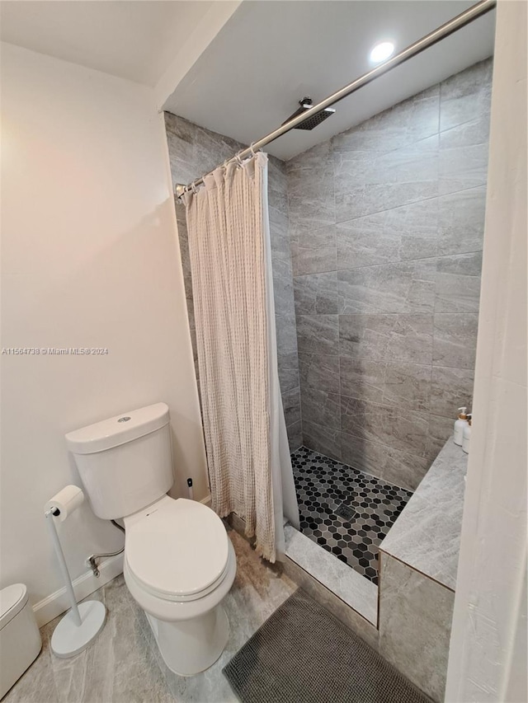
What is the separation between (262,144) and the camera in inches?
39.1

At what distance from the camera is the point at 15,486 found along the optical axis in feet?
3.61

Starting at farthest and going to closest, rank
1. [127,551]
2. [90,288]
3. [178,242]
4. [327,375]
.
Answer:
[327,375]
[178,242]
[90,288]
[127,551]

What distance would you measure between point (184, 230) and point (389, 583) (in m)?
1.75

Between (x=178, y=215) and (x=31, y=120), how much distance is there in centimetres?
62

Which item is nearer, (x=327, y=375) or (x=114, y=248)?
(x=114, y=248)

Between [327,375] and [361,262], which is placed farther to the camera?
[327,375]

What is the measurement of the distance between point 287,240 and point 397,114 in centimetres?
90

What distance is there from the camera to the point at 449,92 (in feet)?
4.17

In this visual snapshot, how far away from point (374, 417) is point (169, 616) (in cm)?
147

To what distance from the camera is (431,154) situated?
4.48 ft

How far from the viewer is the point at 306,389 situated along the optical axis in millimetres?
2176

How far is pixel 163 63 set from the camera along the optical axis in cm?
118

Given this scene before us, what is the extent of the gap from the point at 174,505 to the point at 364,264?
169cm

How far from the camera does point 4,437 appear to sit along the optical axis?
107 centimetres

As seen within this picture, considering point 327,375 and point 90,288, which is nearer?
point 90,288

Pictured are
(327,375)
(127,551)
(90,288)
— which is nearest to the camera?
(127,551)

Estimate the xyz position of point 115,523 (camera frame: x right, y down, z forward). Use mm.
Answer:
(-744, 861, 1349)

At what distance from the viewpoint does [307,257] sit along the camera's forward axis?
196 cm

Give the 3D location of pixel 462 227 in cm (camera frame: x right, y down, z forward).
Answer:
(97, -61, 133)

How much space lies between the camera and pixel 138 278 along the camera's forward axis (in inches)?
53.2

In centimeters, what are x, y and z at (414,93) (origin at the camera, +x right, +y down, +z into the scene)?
(76, -130, 136)

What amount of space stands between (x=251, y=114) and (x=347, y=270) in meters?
1.01
